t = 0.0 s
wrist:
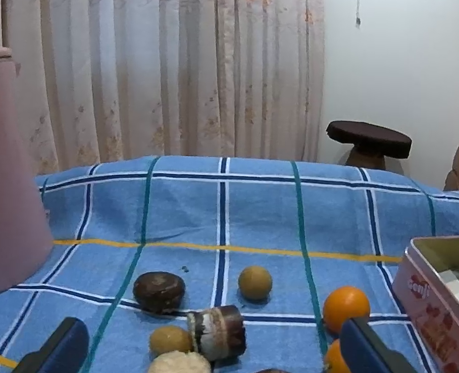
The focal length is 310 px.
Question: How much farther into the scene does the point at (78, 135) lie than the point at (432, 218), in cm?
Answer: 59.2 centimeters farther.

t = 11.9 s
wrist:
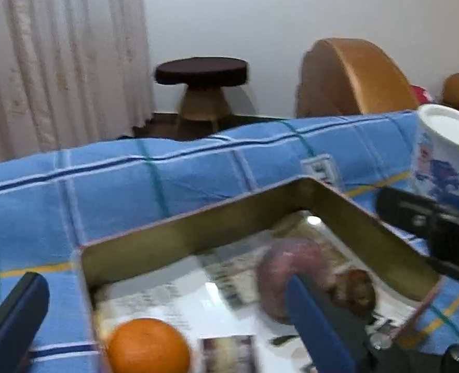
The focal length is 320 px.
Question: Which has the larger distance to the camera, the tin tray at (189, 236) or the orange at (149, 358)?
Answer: Probably the tin tray.

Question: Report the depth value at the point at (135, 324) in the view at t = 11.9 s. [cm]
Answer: Roughly 15.0 centimeters.

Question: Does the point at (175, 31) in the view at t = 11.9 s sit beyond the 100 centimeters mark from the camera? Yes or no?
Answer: yes

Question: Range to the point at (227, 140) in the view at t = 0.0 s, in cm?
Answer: Depth: 149.3 centimeters.

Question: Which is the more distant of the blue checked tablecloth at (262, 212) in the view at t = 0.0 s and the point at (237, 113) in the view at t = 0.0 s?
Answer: The point at (237, 113) in the view at t = 0.0 s is further away.

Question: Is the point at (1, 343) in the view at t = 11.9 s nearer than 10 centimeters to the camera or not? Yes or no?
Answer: yes

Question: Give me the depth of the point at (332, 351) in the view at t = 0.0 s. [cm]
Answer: Somewhere near 15.2 centimeters.

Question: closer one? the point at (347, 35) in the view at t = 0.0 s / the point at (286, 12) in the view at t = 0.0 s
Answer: Should be the point at (286, 12) in the view at t = 0.0 s.

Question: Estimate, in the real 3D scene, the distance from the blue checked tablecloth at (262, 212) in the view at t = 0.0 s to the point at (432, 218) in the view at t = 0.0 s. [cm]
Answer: They're about 19.5 centimeters apart.

